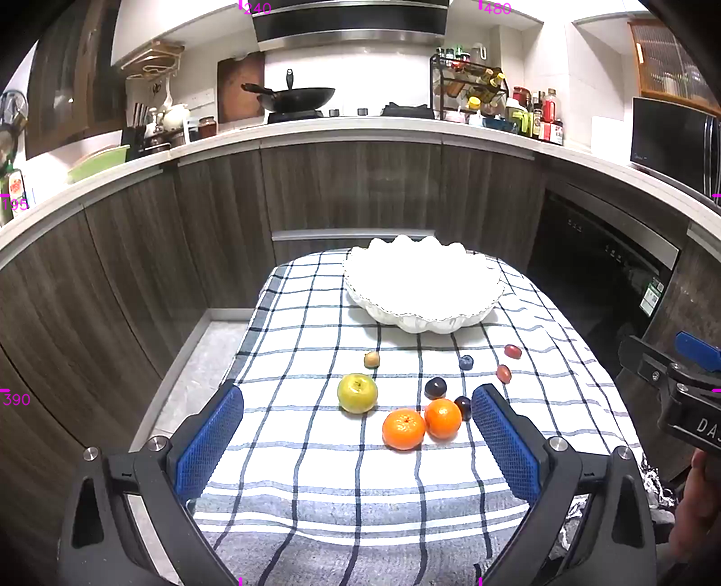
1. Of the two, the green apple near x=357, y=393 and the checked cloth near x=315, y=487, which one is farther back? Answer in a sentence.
Given the green apple near x=357, y=393 and the checked cloth near x=315, y=487, the farther one from the lens is the green apple.
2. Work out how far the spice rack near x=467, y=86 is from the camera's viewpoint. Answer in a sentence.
Relative to the camera, the spice rack near x=467, y=86 sits at a depth of 88.5 cm.
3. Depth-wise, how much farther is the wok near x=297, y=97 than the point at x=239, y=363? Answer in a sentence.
The difference in camera distance, the wok near x=297, y=97 minus the point at x=239, y=363, is 42.7 cm.
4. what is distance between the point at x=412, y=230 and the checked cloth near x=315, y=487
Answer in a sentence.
The straight-line distance between the point at x=412, y=230 and the checked cloth near x=315, y=487 is 86.4 cm.
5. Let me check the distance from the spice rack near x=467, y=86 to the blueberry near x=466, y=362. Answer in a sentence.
The vector from the spice rack near x=467, y=86 to the blueberry near x=466, y=362 has a length of 125.4 cm.
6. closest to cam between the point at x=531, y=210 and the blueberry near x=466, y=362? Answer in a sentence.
Out of the point at x=531, y=210 and the blueberry near x=466, y=362, closest to the camera is the blueberry near x=466, y=362.
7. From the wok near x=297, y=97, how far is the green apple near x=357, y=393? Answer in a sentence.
distance from the wok near x=297, y=97 to the green apple near x=357, y=393 is roughly 103.7 cm
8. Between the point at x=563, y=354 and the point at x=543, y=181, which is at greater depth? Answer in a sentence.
When the point at x=563, y=354 and the point at x=543, y=181 are compared by camera distance, the farther is the point at x=543, y=181.
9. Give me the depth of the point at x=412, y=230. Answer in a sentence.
The photo places the point at x=412, y=230 at a depth of 93.3 cm.
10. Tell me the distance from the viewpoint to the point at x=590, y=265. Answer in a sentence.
Along the camera's viewing axis, the point at x=590, y=265 is 58.1 cm out.
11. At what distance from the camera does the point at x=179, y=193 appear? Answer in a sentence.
The range from the camera to the point at x=179, y=193 is 83.0 cm.
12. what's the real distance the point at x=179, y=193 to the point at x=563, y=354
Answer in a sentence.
The Euclidean distance from the point at x=179, y=193 to the point at x=563, y=354 measures 123.3 cm.
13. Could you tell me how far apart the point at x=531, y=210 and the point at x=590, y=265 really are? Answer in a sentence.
Measured point to point, the point at x=531, y=210 and the point at x=590, y=265 are 35.9 cm apart.
